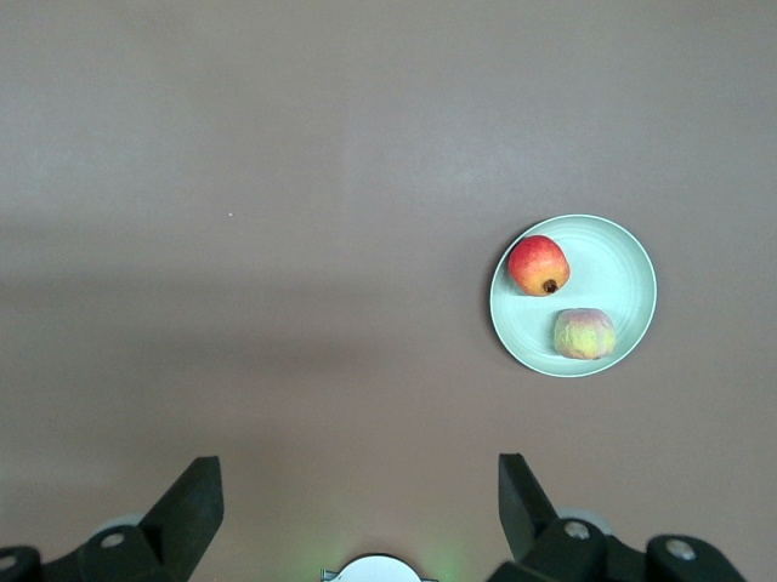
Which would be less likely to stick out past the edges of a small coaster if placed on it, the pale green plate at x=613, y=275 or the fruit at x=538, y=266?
the fruit
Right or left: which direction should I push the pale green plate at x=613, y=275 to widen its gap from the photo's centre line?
right
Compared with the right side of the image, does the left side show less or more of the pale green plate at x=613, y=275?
less
